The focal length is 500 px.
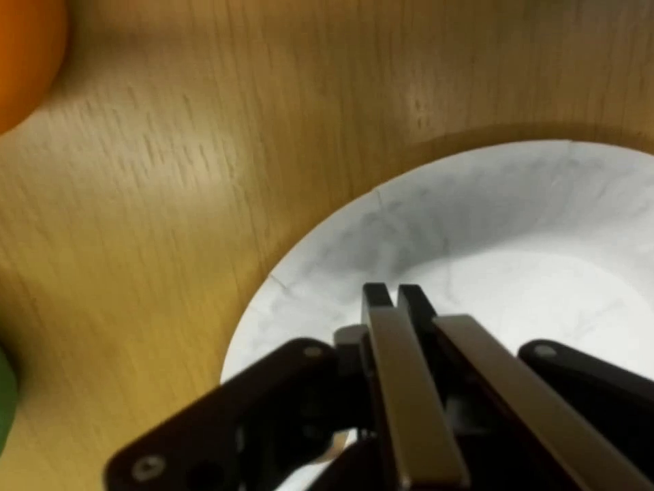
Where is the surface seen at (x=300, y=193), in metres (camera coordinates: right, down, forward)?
(-0.010, -0.018, 0.176)

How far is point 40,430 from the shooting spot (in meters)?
0.226

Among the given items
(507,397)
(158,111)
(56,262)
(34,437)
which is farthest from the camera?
(34,437)

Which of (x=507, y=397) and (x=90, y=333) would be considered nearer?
(x=507, y=397)

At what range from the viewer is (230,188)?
175 millimetres

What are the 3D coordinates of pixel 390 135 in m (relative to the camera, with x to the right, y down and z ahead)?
(0.021, -0.037, 0.167)

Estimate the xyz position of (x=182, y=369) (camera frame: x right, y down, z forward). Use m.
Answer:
(-0.062, 0.053, 0.211)

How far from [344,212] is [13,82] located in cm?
10.5

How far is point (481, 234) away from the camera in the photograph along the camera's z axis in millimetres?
183

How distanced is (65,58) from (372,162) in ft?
0.340

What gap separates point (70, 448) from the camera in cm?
23.1

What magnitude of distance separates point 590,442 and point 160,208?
5.78 inches

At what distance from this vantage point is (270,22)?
0.150m

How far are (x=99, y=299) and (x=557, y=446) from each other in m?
0.170

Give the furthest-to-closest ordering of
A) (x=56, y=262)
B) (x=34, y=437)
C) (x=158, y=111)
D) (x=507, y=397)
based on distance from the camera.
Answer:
(x=34, y=437), (x=56, y=262), (x=158, y=111), (x=507, y=397)

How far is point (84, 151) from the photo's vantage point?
0.168 m

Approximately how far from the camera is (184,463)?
0.081 metres

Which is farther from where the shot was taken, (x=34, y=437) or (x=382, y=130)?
(x=34, y=437)

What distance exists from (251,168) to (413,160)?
55mm

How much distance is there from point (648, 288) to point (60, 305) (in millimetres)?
230

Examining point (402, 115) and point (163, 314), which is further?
point (163, 314)

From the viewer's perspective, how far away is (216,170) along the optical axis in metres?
0.172

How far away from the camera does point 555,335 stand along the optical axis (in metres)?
0.206
